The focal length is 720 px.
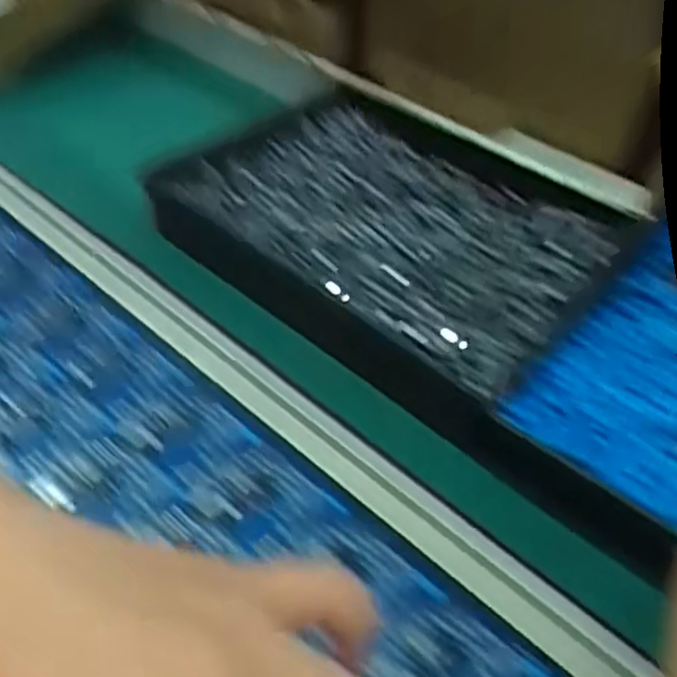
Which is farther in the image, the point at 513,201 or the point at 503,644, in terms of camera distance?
the point at 513,201

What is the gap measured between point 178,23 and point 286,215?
189 mm

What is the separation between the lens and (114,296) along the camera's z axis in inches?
14.87

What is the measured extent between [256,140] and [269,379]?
15.5 cm

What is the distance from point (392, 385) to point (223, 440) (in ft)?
0.254

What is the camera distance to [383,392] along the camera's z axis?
311 millimetres

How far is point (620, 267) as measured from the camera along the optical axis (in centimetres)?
33.1

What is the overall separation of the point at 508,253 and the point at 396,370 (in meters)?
0.106

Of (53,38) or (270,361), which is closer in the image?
(270,361)

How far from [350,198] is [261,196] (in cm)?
4.9

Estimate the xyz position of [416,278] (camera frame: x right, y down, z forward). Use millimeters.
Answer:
(37, -29, 347)

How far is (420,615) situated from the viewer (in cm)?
26.5

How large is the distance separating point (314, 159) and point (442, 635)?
0.875 feet

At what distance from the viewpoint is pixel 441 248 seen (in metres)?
0.371

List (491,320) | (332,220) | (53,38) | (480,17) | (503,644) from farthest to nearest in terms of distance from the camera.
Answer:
1. (480,17)
2. (53,38)
3. (332,220)
4. (491,320)
5. (503,644)

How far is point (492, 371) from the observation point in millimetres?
296

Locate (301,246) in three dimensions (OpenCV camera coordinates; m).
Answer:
(-0.019, -0.047, 0.363)

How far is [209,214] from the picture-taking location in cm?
36.8

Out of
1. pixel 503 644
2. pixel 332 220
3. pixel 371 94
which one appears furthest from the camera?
pixel 371 94

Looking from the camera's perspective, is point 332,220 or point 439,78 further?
point 439,78

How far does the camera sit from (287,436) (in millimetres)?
318

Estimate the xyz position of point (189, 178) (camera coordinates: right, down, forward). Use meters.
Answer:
(-0.079, -0.085, 0.384)

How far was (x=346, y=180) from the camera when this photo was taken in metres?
0.406
